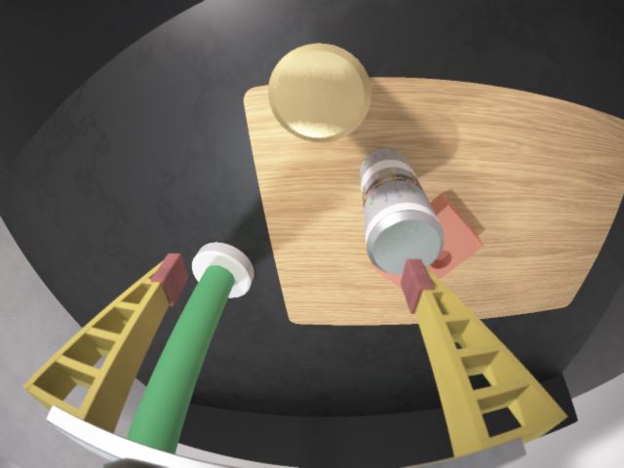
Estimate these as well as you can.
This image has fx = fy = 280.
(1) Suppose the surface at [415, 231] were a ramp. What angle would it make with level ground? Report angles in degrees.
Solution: 0°.
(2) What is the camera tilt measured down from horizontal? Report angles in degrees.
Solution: 54°.
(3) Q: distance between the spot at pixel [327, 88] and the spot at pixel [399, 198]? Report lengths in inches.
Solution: 3.4 inches.
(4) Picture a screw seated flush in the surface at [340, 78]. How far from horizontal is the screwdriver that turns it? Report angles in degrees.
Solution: 90°.
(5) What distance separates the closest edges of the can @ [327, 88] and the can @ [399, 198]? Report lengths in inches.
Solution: 2.2 inches.
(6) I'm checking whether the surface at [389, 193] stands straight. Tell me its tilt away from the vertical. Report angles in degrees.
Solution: 0°.
